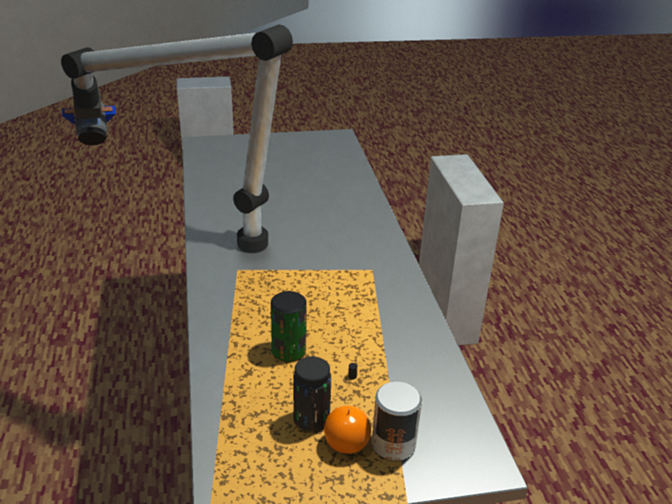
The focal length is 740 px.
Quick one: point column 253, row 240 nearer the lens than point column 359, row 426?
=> No
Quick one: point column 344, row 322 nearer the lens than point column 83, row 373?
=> Yes
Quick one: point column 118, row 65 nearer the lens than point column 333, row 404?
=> No
